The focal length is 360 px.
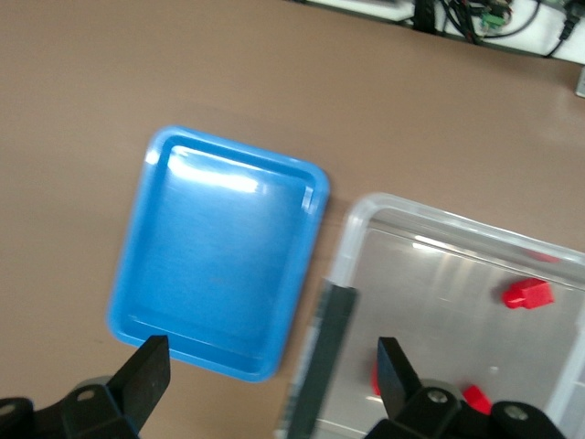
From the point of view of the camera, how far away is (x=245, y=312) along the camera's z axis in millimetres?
545

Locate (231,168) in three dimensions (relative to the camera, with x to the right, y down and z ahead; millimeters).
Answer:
(-96, -82, 533)

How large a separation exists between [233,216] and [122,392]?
1.414 feet

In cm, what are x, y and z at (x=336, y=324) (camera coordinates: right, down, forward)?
(4.2, 10.3, 36.3)

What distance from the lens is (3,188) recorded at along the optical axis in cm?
55.2

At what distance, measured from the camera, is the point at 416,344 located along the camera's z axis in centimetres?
53.5

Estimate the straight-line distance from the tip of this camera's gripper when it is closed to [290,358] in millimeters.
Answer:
410

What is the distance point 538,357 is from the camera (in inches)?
20.83

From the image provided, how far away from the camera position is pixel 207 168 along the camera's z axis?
53.5 cm

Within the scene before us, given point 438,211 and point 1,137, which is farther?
point 1,137

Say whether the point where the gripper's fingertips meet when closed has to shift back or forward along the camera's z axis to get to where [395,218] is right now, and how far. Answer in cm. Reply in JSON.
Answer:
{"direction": "forward", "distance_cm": 26.3}

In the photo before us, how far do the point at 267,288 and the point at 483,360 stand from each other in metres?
0.346

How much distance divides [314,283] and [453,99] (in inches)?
13.42

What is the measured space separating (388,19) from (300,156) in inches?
9.38

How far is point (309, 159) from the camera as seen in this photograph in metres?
0.529

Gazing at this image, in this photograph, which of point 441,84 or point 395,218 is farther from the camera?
point 441,84

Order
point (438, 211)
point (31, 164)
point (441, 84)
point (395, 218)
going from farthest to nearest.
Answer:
point (31, 164), point (441, 84), point (395, 218), point (438, 211)

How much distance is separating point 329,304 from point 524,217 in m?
0.354

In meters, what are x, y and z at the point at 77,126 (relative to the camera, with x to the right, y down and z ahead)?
(-0.336, -0.149, 0.541)

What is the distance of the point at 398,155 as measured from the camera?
0.523 m

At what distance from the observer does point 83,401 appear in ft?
0.335

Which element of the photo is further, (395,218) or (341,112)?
(341,112)

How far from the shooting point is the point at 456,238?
44.5 cm

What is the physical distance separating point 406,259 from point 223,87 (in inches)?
14.76

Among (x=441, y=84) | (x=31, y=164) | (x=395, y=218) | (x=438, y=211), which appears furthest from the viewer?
(x=31, y=164)

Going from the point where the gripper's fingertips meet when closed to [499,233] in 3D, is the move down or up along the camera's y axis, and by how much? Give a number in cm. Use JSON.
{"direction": "up", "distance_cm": 5.2}

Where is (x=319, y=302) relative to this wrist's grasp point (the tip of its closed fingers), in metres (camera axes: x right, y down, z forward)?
(0.036, 0.021, 0.210)
